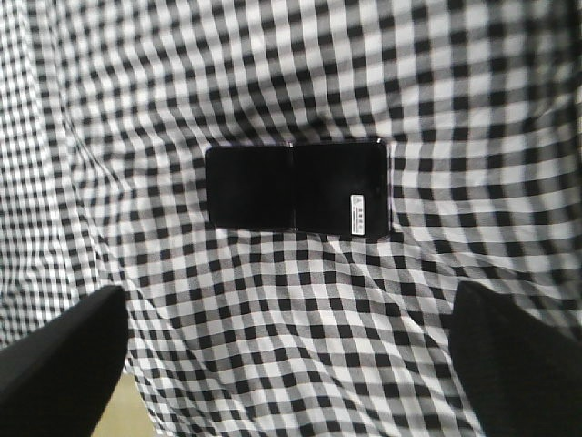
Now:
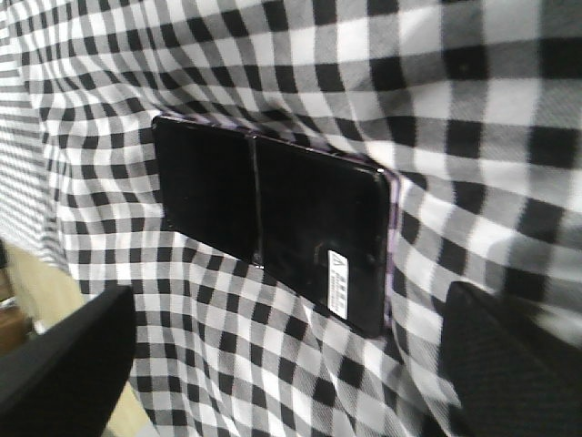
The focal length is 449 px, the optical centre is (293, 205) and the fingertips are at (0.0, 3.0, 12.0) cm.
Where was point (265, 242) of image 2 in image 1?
[300, 210]
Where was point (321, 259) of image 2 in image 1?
[344, 204]
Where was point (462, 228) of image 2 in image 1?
[428, 152]
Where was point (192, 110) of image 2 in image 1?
[245, 136]
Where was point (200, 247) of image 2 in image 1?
[240, 234]
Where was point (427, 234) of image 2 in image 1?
[411, 161]
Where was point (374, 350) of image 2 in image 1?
[383, 244]
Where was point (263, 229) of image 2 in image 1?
[297, 203]
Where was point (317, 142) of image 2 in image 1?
[338, 137]
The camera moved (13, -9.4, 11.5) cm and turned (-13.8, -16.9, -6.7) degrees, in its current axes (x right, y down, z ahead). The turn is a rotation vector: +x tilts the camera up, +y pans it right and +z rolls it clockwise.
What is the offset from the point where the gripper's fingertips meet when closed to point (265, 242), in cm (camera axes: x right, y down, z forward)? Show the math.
Match in image 1: (300, 210)
Lens distortion: small
Without the rotation = (300, 210) rotated by (13.8, 16.9, 6.7) degrees = (446, 106)
Disparity in x = 446 − 265 = 181 px
Pixels from centre = 446 − 293 = 153 px
Depth = (focal length × move right − pixels from centre × move ahead) ÷ disparity = (449 × 13 − 153 × 11.5) ÷ 181 = (5837 − 1759.5) ÷ 181 = 4077.5 ÷ 181 = 22.5 cm
Right of the camera = (x − centre x) × depth ÷ focal length = (265 − 293) × 22.5 ÷ 449 = -1.4 cm
Down from the camera = (y − centre y) × depth ÷ focal length = (242 − 205) × 22.5 ÷ 449 = 1.9 cm
From the fingertips = (right, down, depth) − fingertips = (-1.4, 1.9, 22.5) − (0.0, 3.0, 12.0) = (-1.4, -1.1, 10.5) cm
Between the fingers? no
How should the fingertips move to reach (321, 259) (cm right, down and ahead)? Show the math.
Match in image 1: (344, 204)
Lens distortion: small
Without the rotation = (344, 204) rotated by (13.8, 16.9, 6.7) degrees = (498, 103)
Disparity in x = 498 − 321 = 177 px
Pixels from centre = 498 − 293 = 205 px
Depth = (focal length × move right − pixels from centre × move ahead) ÷ disparity = (449 × 13 − 205 × 11.5) ÷ 177 = (5837 − 2357.5) ÷ 177 = 3479.5 ÷ 177 = 19.7 cm
Right of the camera = (x − centre x) × depth ÷ focal length = (321 − 293) × 19.7 ÷ 449 = 1.2 cm
Down from the camera = (y − centre y) × depth ÷ focal length = (259 − 205) × 19.7 ÷ 449 = 2.4 cm
From the fingertips = (right, down, depth) − fingertips = (1.2, 2.4, 19.7) − (0.0, 3.0, 12.0) = (1.2, -0.6, 7.7) cm
Between the fingers? no
